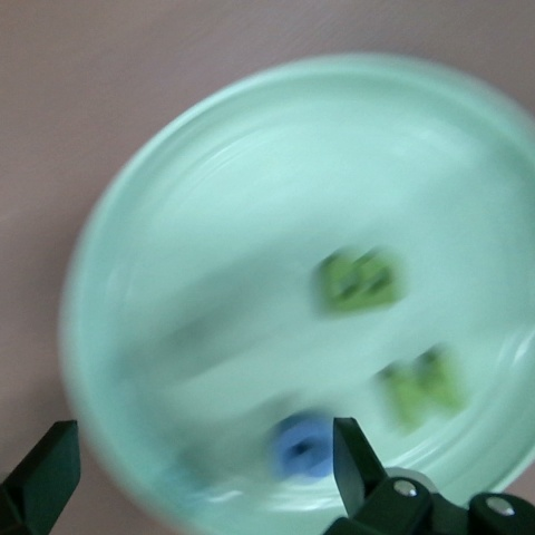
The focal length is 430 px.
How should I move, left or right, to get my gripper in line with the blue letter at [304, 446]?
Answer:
right
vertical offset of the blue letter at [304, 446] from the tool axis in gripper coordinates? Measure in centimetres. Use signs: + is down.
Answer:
2.2
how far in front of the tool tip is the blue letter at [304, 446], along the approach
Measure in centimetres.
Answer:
2.4
